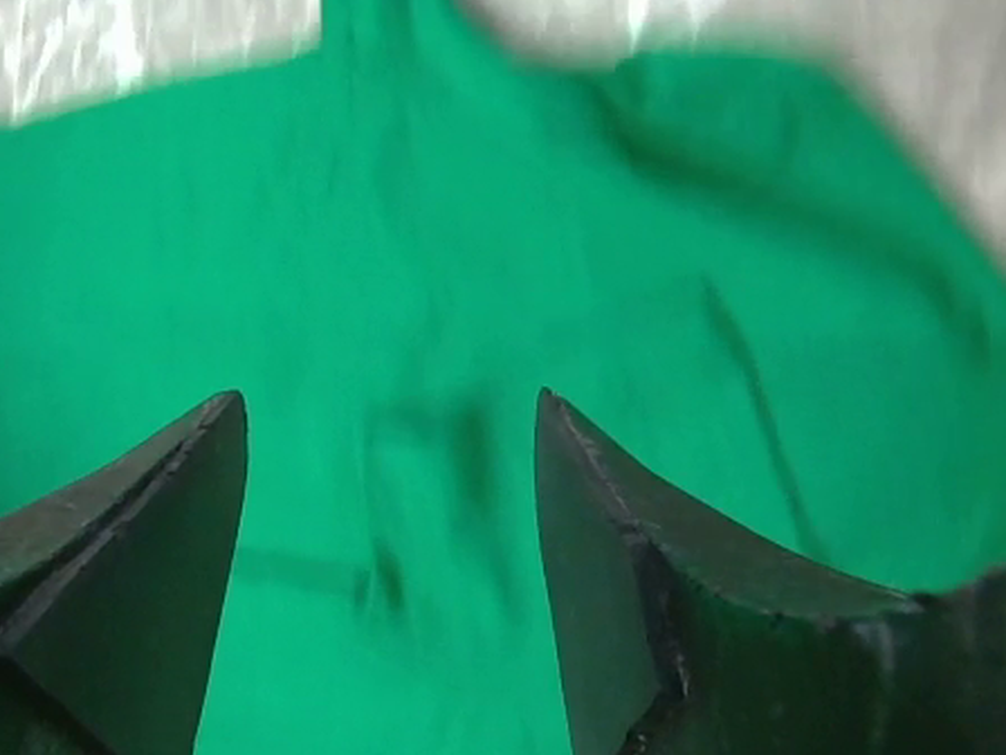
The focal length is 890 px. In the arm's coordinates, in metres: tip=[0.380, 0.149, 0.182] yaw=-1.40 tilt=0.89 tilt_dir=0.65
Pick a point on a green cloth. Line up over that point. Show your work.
Green cloth: pixel (407, 225)
Where the gripper would land: (657, 312)
Offset right in the image: about -0.095 m
Offset up in the image: about 0.027 m
Image right, in the arm's axes = (cos(yaw), sin(yaw)) = (cos(-1.40), sin(-1.40)) = (0.170, -0.985)
Image up, in the arm's axes = (-sin(yaw), cos(yaw)) = (0.985, 0.170)
Move = offset right * image right + offset up * image up = -0.095 * (0.170, -0.985) + 0.027 * (0.985, 0.170) = (0.010, 0.098) m
New position = tip + move = (0.380, 0.149) + (0.010, 0.098) = (0.390, 0.247) m
Length of the move = sqrt(0.010^2 + 0.098^2) = 0.099 m
Lined up before the move (within 0.02 m)? 0.099 >= 0.02, so no
